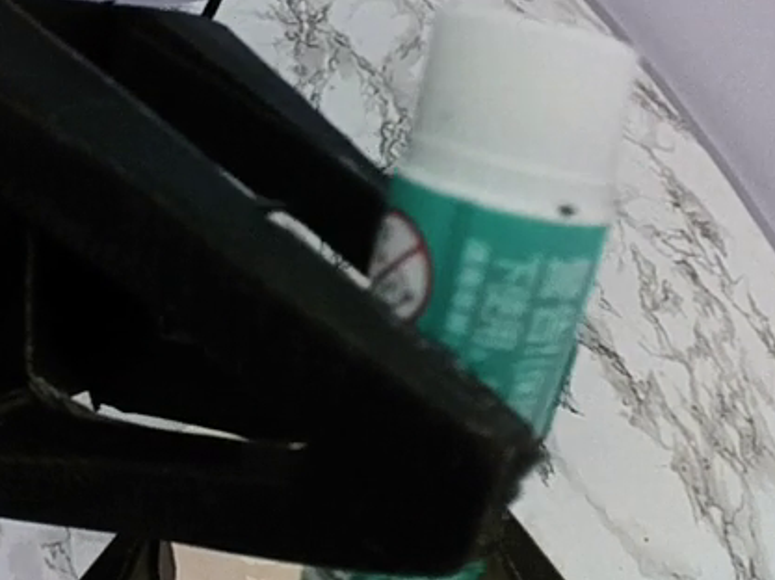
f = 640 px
Question: Would it be wrong to say the white cap at column 525, row 95 is in the left half of the picture?
Answer: yes

Question: Would panning the wrist camera slightly left bring the white cap at column 525, row 95 nearer the image centre?
Answer: no

